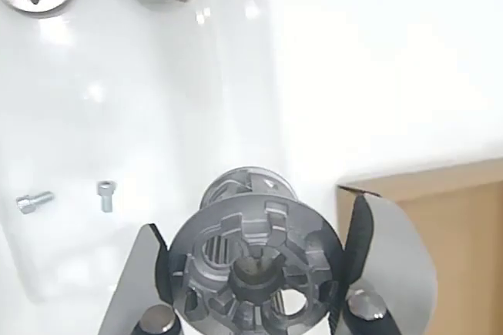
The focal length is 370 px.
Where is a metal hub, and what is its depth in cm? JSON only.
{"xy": [255, 260], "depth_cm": 10.7}
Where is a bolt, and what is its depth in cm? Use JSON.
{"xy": [28, 204], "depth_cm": 25.6}
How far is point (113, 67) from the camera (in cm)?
25.3
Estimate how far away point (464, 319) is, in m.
0.39
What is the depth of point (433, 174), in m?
0.31
